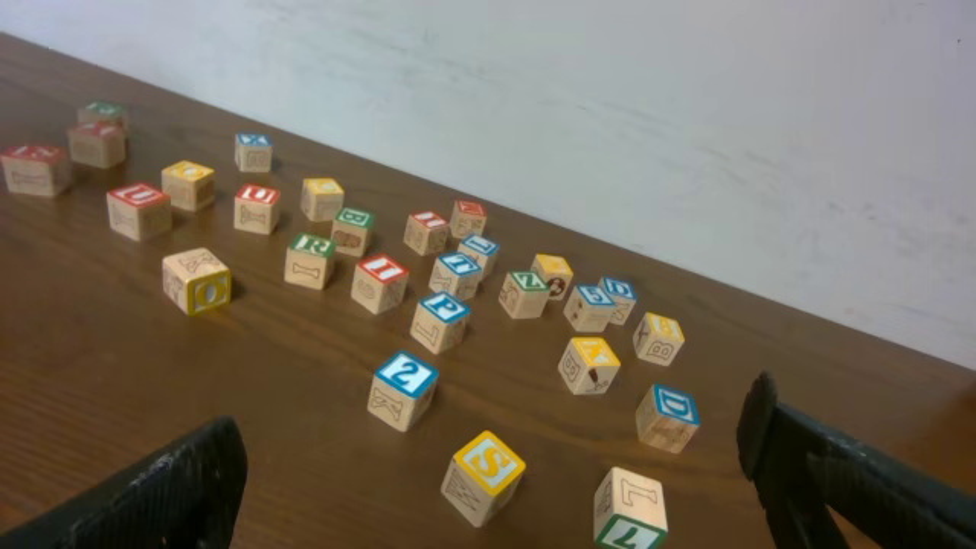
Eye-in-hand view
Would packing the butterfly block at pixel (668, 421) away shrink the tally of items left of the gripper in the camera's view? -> No
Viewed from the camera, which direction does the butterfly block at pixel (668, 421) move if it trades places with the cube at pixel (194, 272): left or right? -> Left
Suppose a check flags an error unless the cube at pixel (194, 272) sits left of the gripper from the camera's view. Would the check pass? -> Yes
